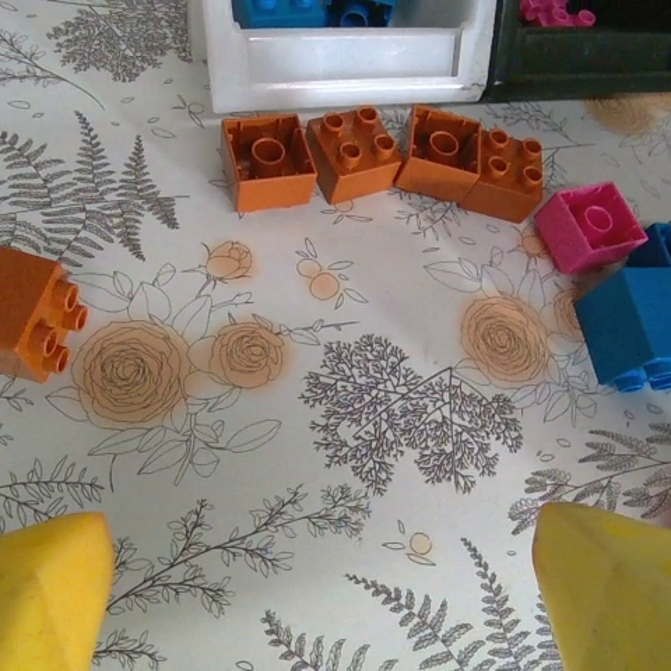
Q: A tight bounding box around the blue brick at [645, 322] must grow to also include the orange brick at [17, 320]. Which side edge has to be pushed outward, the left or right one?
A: left
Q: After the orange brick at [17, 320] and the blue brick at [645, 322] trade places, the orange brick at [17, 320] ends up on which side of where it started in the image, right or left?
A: right
